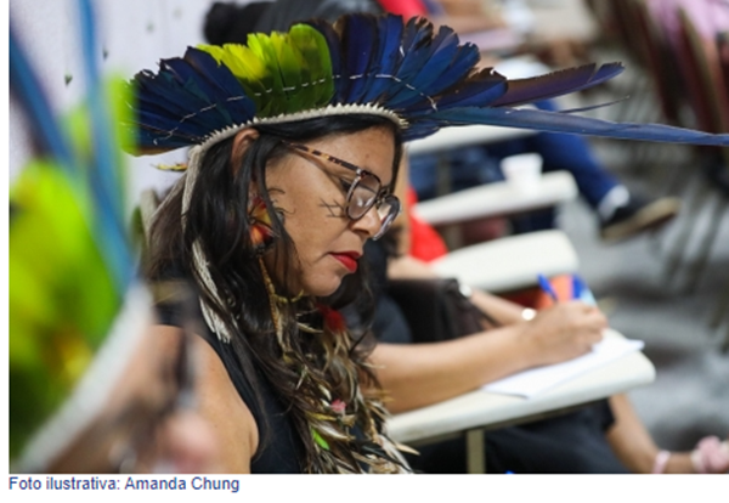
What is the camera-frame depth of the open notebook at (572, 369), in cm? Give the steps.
Opposite edges: (482, 389), (643, 342)
Real span across the view ≈ 20.7 cm
Apparent span = √((643 - 482)² + (389 - 342)²) = 168 px
Focal length ≈ 2700 px
Depth = focal length · real span / apparent span = 2700 · 20.7 / 168 = 332.7 cm
